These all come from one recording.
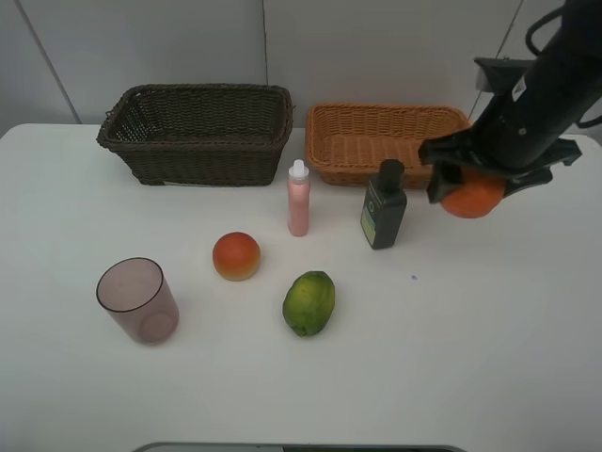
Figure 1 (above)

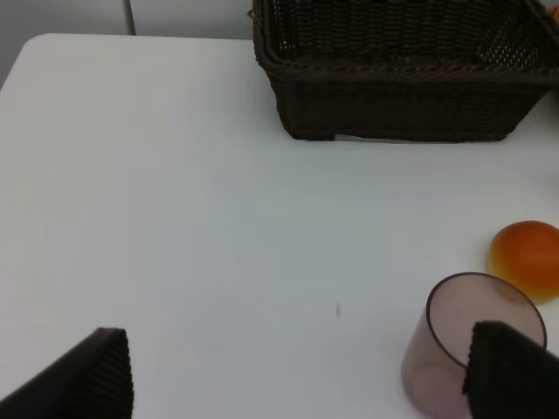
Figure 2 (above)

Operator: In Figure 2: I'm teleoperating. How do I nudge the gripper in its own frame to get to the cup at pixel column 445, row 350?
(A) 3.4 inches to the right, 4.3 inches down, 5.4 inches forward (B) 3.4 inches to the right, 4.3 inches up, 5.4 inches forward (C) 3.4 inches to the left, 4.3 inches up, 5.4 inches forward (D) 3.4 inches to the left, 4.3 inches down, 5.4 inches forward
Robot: A
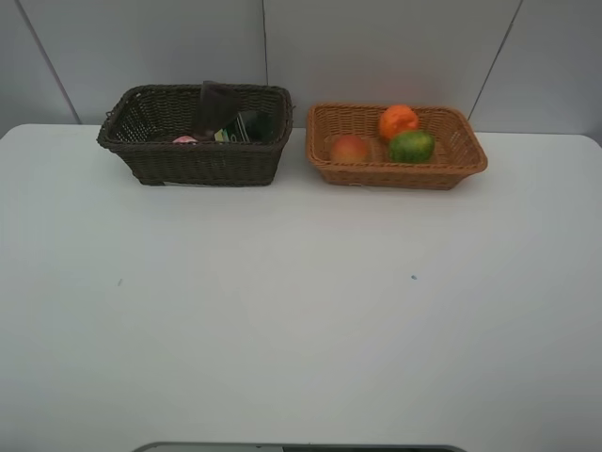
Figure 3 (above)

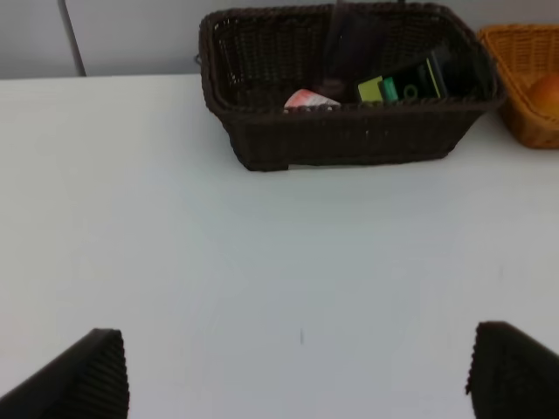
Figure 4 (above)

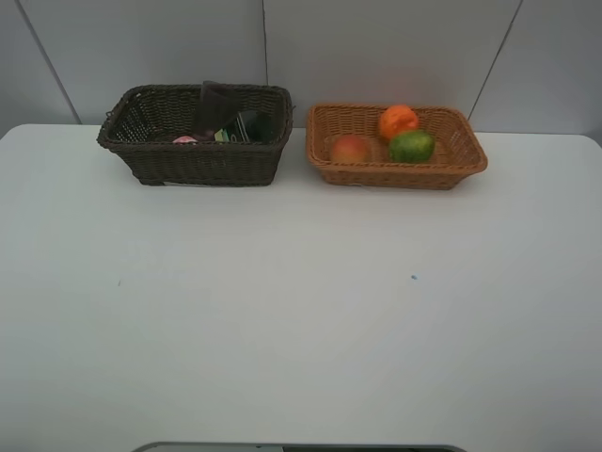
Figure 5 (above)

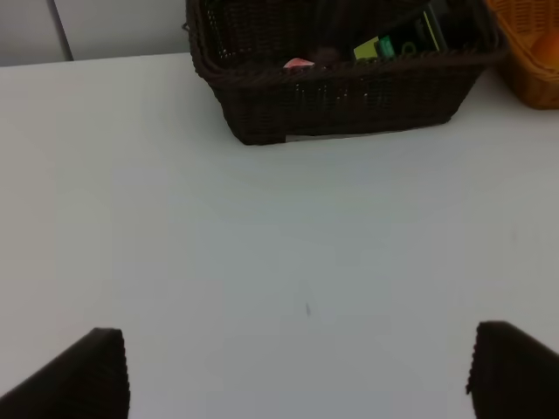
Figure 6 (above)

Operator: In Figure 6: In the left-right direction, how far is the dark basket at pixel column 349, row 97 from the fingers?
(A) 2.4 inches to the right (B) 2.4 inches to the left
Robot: A
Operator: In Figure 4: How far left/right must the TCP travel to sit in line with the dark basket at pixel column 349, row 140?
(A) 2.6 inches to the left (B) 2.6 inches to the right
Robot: B
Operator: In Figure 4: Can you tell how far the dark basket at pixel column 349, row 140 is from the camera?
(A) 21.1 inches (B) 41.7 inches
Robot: A
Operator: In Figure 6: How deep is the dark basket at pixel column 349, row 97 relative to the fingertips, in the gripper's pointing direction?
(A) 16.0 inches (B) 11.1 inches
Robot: A
